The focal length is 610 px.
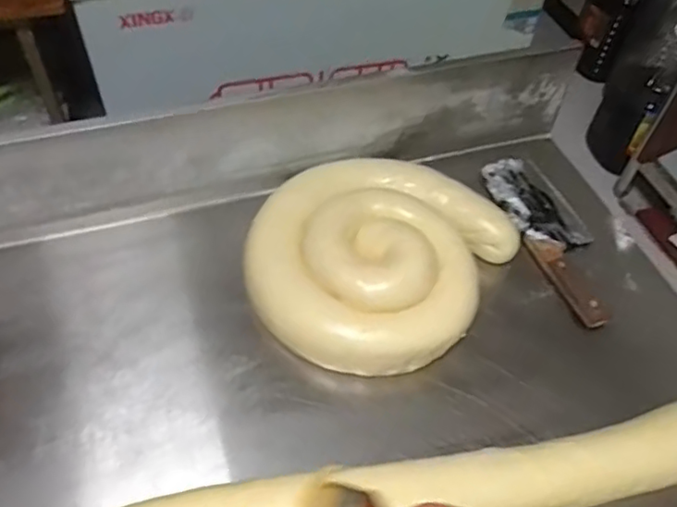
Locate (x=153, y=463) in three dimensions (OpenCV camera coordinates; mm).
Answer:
(-181, 205, 593)

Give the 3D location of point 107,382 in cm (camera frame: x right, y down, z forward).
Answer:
(-24.4, 13.6, 64.3)

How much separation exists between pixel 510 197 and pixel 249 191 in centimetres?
34.9

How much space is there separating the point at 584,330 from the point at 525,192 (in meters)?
0.216

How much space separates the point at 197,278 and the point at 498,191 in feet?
1.361

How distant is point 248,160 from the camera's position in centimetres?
76.2

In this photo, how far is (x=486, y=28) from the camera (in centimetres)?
146.1

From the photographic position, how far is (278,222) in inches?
27.91

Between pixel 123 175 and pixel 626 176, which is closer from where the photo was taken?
pixel 123 175

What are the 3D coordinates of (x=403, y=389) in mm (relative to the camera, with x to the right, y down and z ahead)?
(68, 141, 634)

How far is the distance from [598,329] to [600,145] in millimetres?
1503

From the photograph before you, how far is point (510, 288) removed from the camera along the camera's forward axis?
72.1 cm

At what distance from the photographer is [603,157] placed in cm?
197.6

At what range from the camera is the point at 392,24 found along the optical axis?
1369mm

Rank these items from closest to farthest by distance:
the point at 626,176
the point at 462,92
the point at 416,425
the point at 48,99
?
the point at 416,425, the point at 462,92, the point at 48,99, the point at 626,176

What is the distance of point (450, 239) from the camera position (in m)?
0.692

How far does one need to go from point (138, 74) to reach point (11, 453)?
922 mm

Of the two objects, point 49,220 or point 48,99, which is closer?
point 49,220

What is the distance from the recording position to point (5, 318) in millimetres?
681

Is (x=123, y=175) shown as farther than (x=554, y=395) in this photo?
Yes

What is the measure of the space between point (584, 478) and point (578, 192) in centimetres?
42.5

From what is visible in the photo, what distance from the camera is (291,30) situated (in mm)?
1340

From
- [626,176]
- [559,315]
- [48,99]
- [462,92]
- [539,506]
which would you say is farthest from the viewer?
[626,176]
